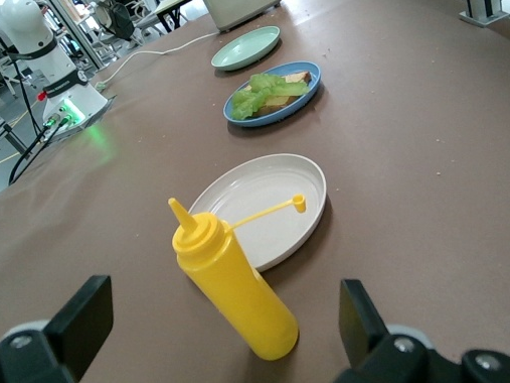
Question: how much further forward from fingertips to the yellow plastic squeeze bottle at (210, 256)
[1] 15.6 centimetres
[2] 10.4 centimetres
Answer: 2

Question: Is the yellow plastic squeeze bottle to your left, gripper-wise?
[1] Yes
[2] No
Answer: 1

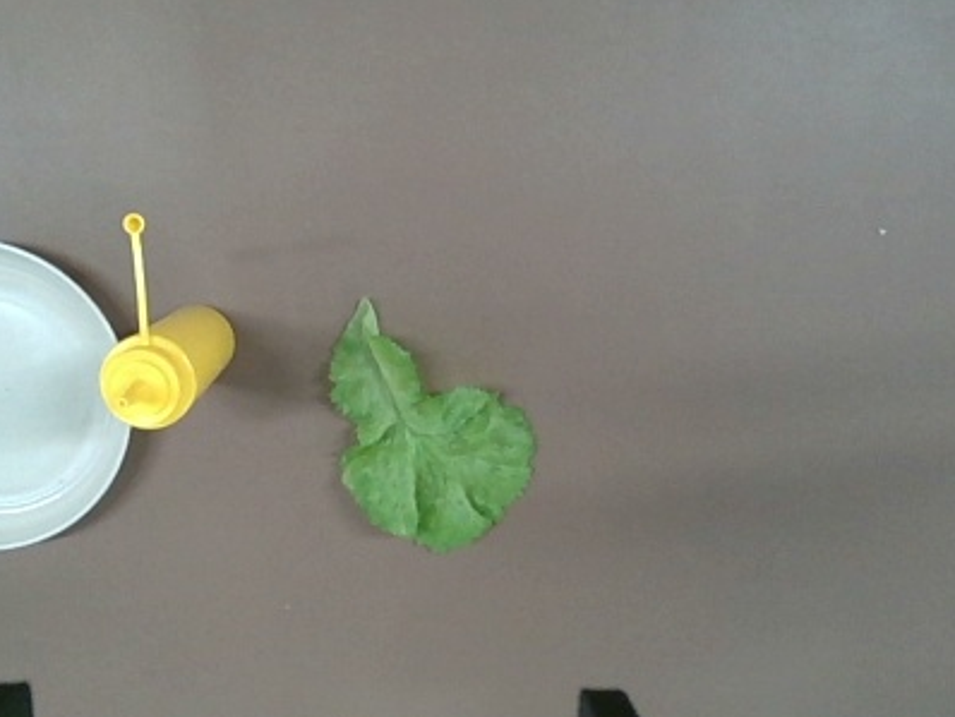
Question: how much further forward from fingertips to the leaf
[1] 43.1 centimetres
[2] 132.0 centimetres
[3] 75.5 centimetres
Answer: 1

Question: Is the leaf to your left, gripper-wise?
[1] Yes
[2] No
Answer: 2

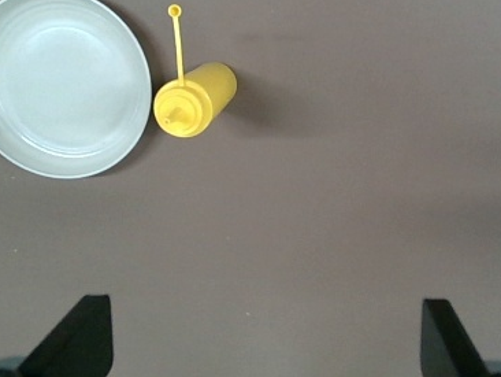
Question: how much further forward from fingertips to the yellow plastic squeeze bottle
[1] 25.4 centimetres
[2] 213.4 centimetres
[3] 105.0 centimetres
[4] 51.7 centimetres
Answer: 1

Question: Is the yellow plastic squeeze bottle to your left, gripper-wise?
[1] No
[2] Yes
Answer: 2

